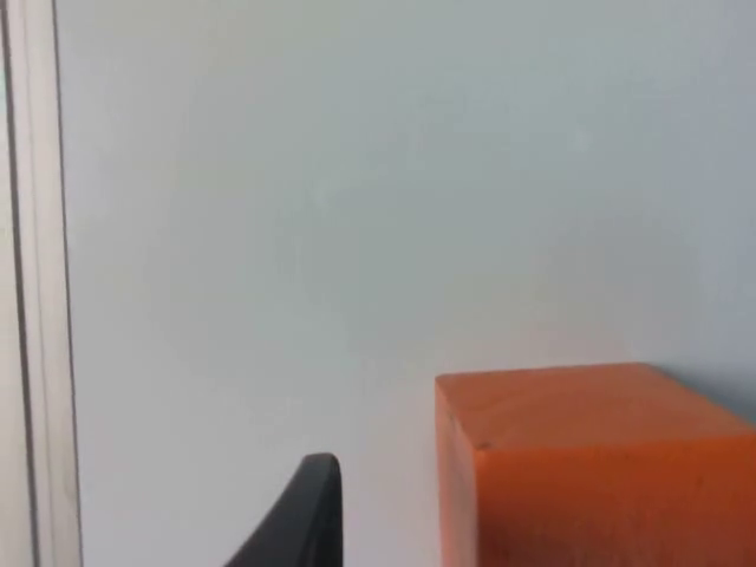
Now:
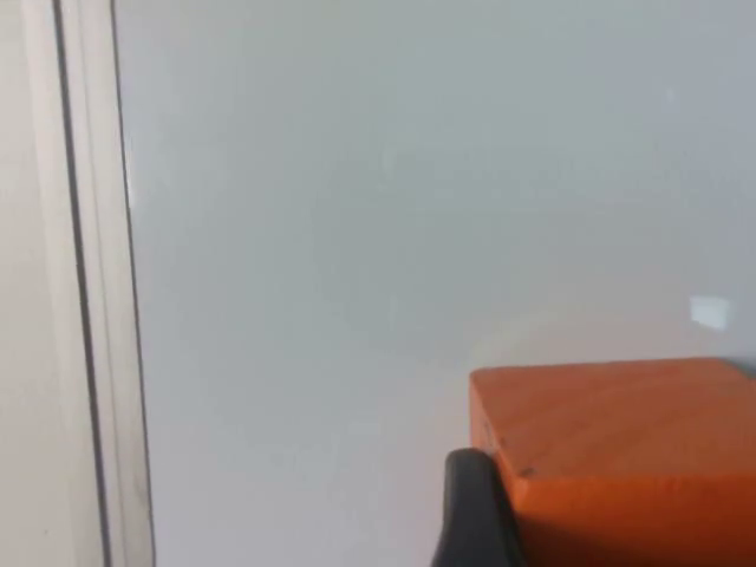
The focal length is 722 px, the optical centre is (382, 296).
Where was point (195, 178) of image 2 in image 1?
[128, 210]
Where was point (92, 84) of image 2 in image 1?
[36, 125]
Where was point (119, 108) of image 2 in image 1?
[60, 147]
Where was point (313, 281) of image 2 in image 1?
[233, 302]
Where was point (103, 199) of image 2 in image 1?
[42, 226]
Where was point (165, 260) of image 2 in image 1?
[98, 282]
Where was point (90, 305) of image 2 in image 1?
[27, 322]
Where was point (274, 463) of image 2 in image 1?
[195, 466]
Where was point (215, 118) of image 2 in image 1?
[147, 158]
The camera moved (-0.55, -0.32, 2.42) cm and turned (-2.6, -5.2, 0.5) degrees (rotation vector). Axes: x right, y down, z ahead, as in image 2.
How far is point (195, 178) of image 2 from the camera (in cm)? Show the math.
In image 1: (128, 210)
Lens distortion: small
With the camera's turn undone = (128, 210) rotated by (2.6, 5.2, -0.5) degrees = (197, 181)
Shift in y = 181 - 178 = 3 px, too small to triangulate
Estimated depth: about 15.6 cm
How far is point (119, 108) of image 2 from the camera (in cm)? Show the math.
In image 1: (60, 147)
Lens distortion: small
With the camera's turn undone = (60, 147) rotated by (2.6, 5.2, -0.5) degrees = (132, 121)
Shift in x = 132 - 119 = 13 px
Pixels from centre = 132 - 382 = -250 px
Depth = (focal length * move right - pixels from centre * move ahead) / shift = (722 * (-0.55) - (-250) * 2.42) / 13 = (-397.1 - (-605)) / 13 = 207.9 / 13 = 16.0 cm
